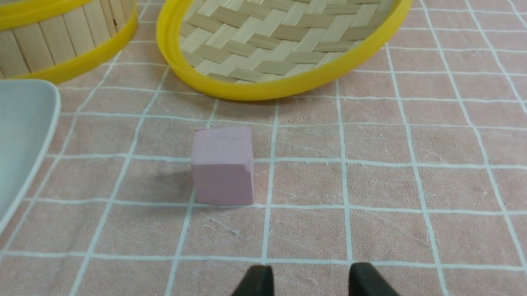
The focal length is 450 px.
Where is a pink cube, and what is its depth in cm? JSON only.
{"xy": [223, 146], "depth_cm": 26.8}
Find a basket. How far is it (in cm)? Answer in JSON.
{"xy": [254, 45], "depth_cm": 40.1}
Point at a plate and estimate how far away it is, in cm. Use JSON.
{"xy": [9, 106], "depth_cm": 33.3}
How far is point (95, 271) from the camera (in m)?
0.249
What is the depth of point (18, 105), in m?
0.332
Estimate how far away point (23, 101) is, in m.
0.332
